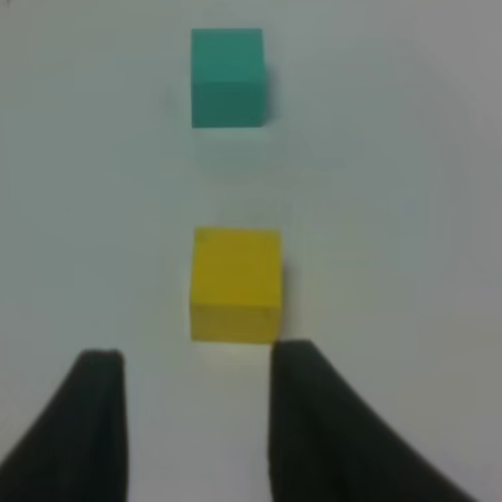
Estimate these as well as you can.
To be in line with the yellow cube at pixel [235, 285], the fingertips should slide 2.9 cm right.
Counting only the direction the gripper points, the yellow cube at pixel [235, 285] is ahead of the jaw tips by 20.0 cm.
